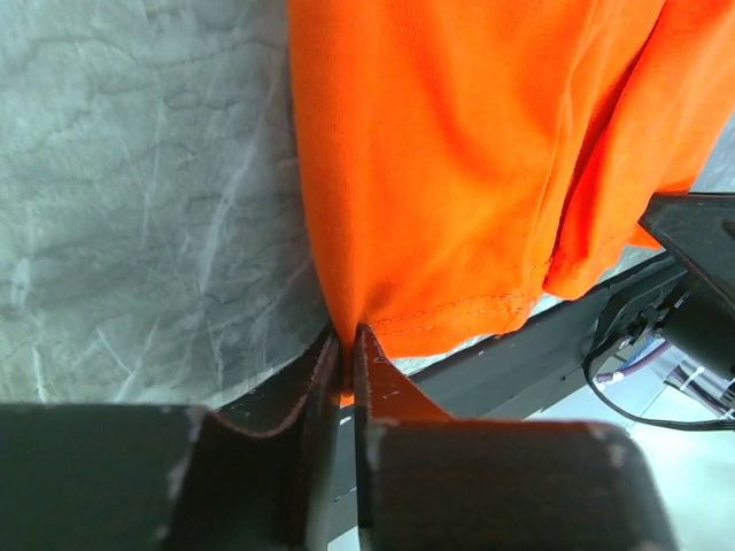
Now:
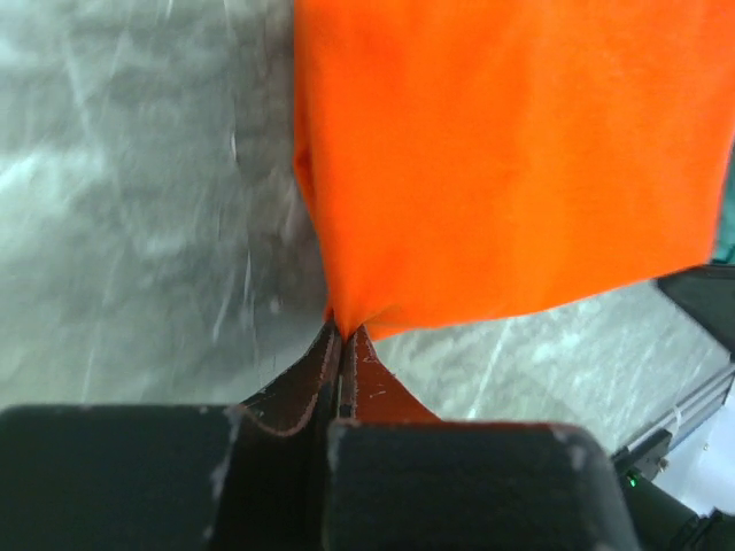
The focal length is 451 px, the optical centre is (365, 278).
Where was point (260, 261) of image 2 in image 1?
moved
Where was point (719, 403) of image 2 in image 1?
out of view
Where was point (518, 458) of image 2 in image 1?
on the gripper
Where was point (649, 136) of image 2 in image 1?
out of view
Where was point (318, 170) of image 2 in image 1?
moved
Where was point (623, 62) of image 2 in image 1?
out of view
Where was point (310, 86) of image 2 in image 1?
moved
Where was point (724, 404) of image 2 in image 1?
out of view
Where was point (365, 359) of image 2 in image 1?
on the gripper
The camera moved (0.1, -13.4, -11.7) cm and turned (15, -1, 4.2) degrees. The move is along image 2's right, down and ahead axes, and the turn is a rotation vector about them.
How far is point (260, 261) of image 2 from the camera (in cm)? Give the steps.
Match in image 1: it moved, so can't triangulate
Depth: about 14.8 cm
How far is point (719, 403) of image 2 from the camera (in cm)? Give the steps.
Match in image 1: out of view, so can't triangulate
Depth: about 60.0 cm
